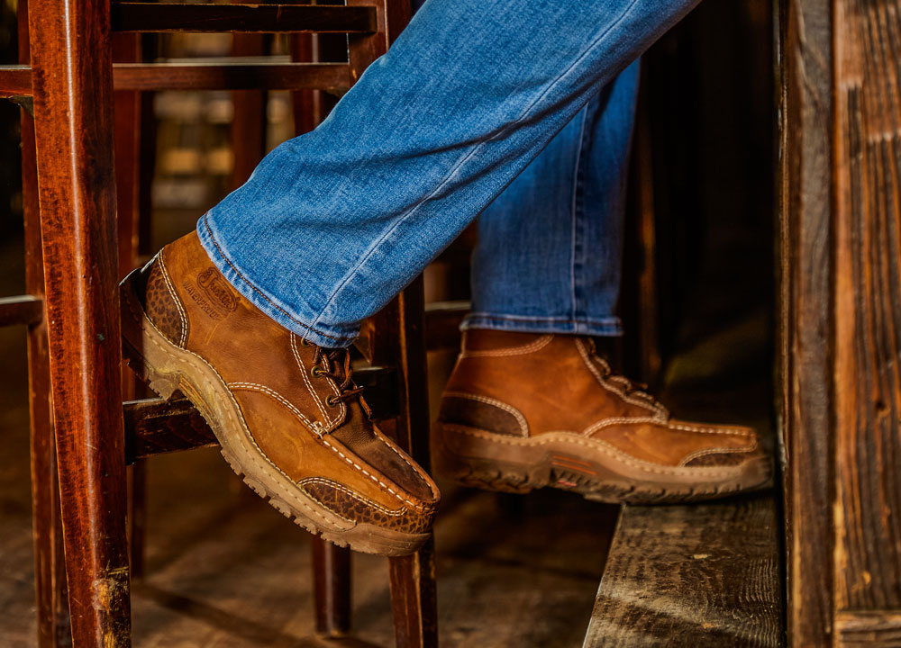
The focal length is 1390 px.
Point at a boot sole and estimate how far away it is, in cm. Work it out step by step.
Position in the image: (580, 470)
Edge pixels: (434, 454), (764, 486)
Apparent span = sqrt((764 - 434)**2 + (486 - 454)**2) = 332 px
Physical span ~ 30.4 cm
Depth = focal length * physical span / apparent span = 1390 * 30.4 / 332 = 127.3 cm
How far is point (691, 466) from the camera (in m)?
1.276
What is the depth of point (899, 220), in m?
0.822
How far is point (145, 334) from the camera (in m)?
1.067
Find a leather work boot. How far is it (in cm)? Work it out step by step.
Position in the image: (578, 427)
Edge pixels: (446, 394), (768, 478)
Apparent span = sqrt((768 - 446)**2 + (478 - 394)**2) = 333 px
Physical span ~ 30.6 cm
Depth = focal length * physical span / apparent span = 1390 * 30.6 / 333 = 127.7 cm
